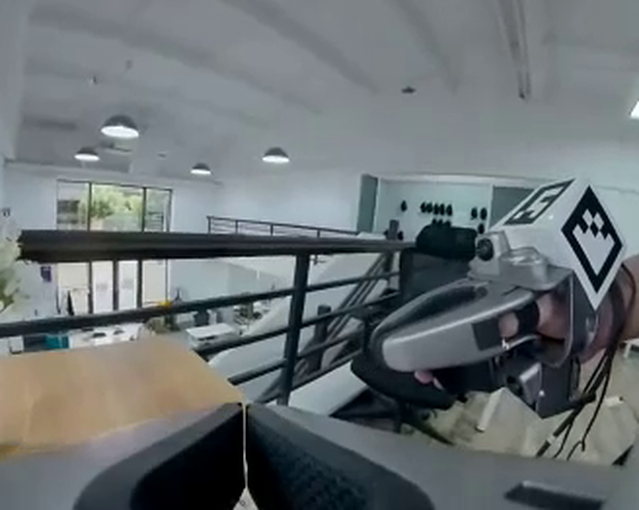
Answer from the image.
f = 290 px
- Is the surface at 390,8 nearer to the camera than the surface at 195,281, or the other way round? Format: JSON
- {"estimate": "surface at 390,8"}
- Next: depth of the surface at 215,283 minus depth of the white ceiling @ 265,20. (Unit: meters) Format: JSON
- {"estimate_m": 3.17}
- What is the depth value of the black railing @ 205,244, in meters? Format: JSON
- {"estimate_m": 0.85}
- Who's farther from the camera here, the surface at 273,41 or the surface at 213,220? Format: JSON
- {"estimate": "surface at 213,220"}
- The surface at 16,419 — depth, in meters? Format: JSON
- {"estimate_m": 0.25}
- Using depth, how far is the surface at 390,8 from the white ceiling @ 265,20, in meters? Format: JSON
- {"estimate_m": 1.49}
- Distance of the surface at 76,415 from the lens, in meters? Format: JSON
- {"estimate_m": 0.32}
